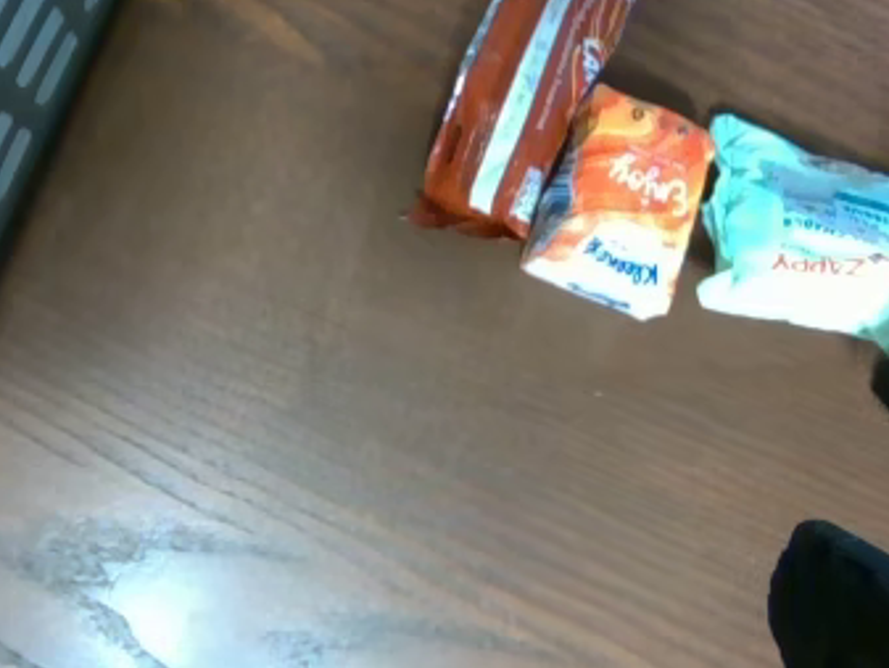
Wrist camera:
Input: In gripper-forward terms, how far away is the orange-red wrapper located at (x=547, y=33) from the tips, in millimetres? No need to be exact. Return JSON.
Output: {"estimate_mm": 247}
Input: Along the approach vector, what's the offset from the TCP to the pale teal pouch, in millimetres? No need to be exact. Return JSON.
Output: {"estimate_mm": 201}
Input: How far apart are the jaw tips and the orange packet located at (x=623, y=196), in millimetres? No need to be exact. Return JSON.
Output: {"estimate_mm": 238}
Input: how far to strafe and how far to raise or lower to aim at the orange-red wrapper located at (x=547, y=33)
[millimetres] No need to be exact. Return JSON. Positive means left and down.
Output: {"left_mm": -69, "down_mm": -12}
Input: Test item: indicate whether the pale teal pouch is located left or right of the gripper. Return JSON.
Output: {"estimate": "right"}
